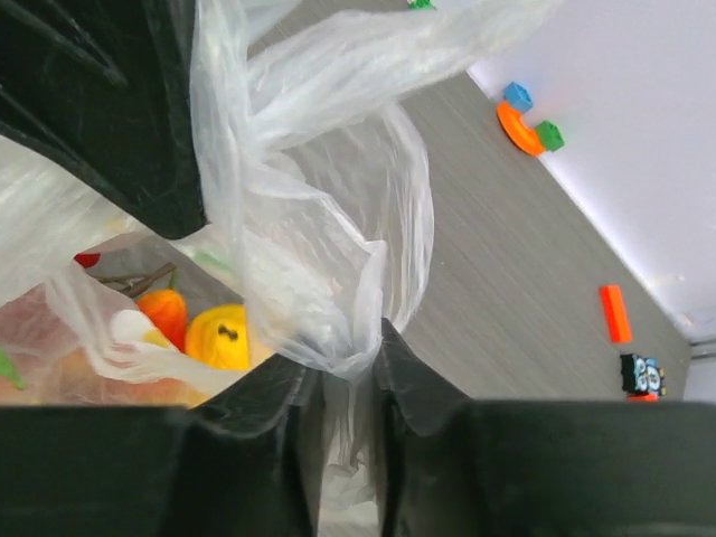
Depth estimate for pixel (705, 394), please. [cm] Roughly is fine.

Close to 70 cm.

Pick the nearer of pixel (449, 254) and pixel (311, 295).

It looks like pixel (311, 295) is nearer.

please estimate depth for pixel (245, 138)
[cm] Roughly is fine.

Somewhere near 10 cm.

Pixel (510, 105) and pixel (150, 72): distance? [cm] Roughly is fine.

It comes to 65 cm.

How far into the scene is pixel (510, 105), counting from the camera? [cm] Roughly is fine.

65 cm or so.

